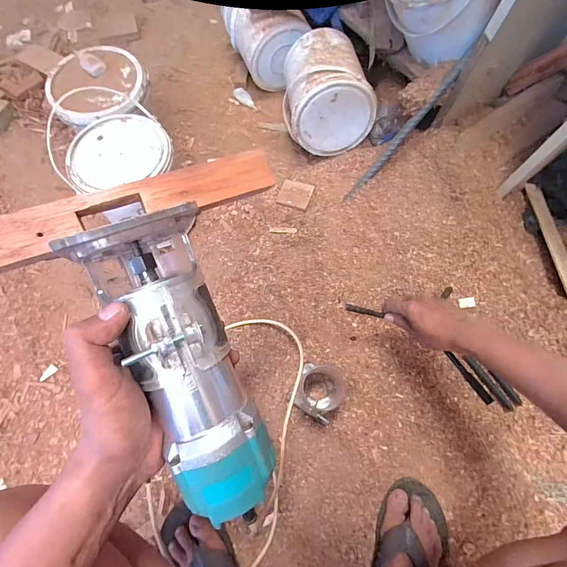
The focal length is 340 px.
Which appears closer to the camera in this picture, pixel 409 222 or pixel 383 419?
pixel 383 419

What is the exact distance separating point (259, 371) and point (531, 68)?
88.4 cm

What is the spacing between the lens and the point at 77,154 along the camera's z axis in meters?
0.586

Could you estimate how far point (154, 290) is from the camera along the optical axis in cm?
22.4

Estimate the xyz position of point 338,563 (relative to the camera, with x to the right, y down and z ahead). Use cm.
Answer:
(9.0, 45.9, 55.2)

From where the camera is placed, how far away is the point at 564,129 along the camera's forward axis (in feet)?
1.809

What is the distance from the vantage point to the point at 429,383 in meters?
0.648

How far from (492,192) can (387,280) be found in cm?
28.2

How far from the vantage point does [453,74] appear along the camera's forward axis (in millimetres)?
641

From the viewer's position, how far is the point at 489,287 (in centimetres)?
71.0

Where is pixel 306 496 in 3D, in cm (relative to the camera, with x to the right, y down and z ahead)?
(3.9, 37.1, 58.6)

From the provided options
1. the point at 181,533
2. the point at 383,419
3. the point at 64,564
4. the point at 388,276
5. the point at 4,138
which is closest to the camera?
the point at 64,564

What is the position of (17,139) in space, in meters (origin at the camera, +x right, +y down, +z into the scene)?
(-0.703, -0.381, 0.891)

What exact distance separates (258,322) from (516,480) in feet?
1.786

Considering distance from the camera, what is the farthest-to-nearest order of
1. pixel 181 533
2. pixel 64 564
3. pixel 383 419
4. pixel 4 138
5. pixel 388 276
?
pixel 4 138 > pixel 388 276 > pixel 383 419 > pixel 181 533 > pixel 64 564

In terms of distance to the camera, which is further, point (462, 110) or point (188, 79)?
point (188, 79)

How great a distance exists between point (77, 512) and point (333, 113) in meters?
0.762

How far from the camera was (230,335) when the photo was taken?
680 mm

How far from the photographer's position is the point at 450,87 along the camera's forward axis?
66.1 centimetres

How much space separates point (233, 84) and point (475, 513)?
1.128 m

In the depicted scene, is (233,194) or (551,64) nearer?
(233,194)

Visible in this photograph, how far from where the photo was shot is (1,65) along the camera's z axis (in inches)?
38.74

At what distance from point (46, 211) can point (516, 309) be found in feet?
2.595
